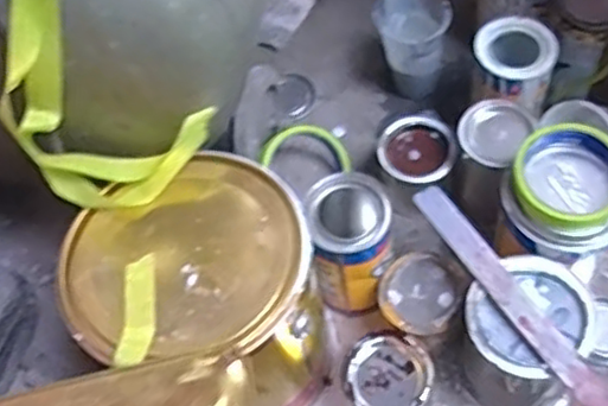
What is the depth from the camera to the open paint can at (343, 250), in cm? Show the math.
Opposite edges: (339, 172), (366, 311)
Actual span parallel to the image plane ≈ 12.5 cm
Apparent span = √((366 - 339)² + (311 - 172)²) = 142 px
Focal length ≈ 730 px
Depth = focal length × actual span / apparent span = 730 × 12.5 / 142 = 64.3 cm
